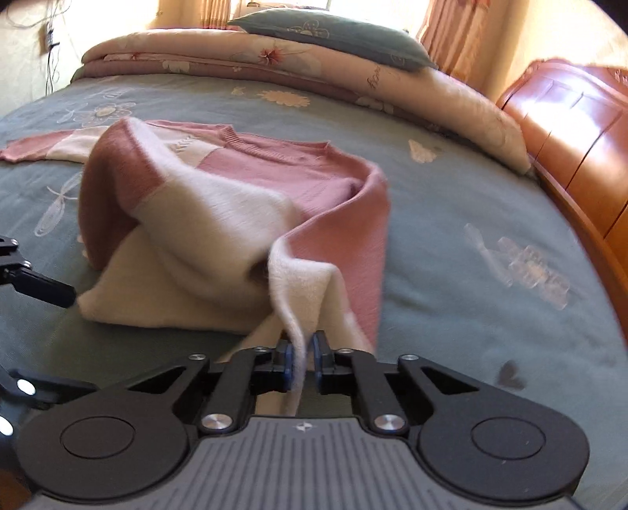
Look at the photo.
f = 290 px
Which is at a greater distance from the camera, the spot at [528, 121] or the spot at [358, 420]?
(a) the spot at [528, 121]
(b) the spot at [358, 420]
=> a
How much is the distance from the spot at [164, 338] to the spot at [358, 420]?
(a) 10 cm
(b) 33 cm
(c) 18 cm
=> c
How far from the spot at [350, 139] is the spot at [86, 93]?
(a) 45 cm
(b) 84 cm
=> b
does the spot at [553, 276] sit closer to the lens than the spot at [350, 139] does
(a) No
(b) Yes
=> b
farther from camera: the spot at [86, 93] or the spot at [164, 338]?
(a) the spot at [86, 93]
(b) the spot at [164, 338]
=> a
